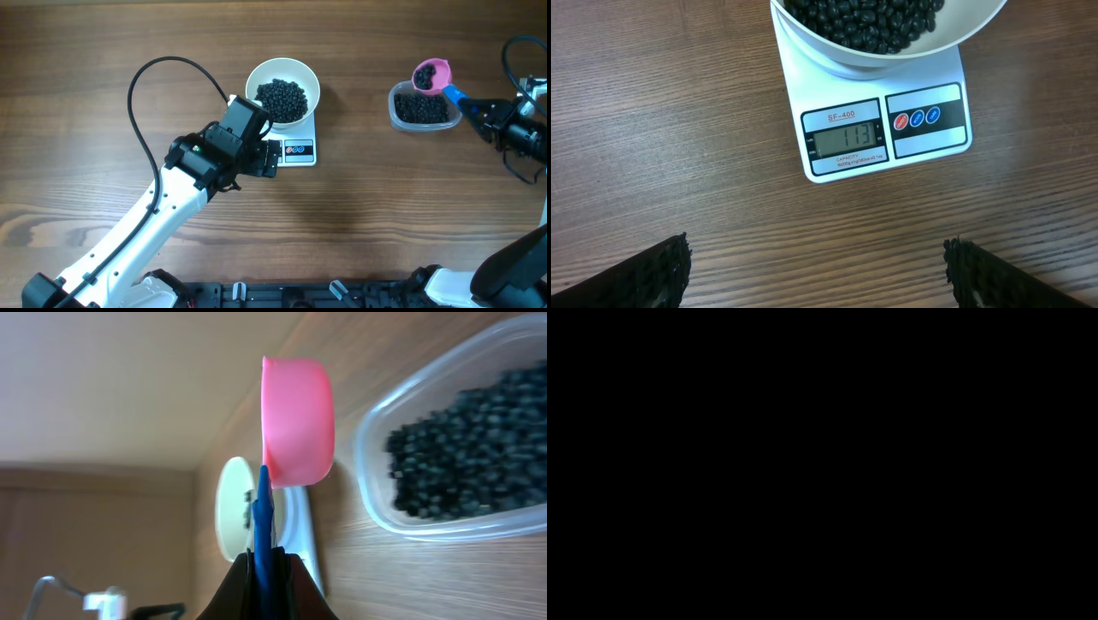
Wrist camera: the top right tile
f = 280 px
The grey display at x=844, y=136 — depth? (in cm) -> 23.5 centimetres
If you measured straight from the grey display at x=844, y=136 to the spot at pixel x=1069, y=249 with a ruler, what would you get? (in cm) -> 24.8 centimetres
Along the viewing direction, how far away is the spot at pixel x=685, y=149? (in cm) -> 24.6 centimetres
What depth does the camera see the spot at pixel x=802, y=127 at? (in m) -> 0.232 metres
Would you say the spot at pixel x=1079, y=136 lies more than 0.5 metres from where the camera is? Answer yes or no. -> no
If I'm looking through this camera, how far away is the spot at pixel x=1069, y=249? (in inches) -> 10.5 inches
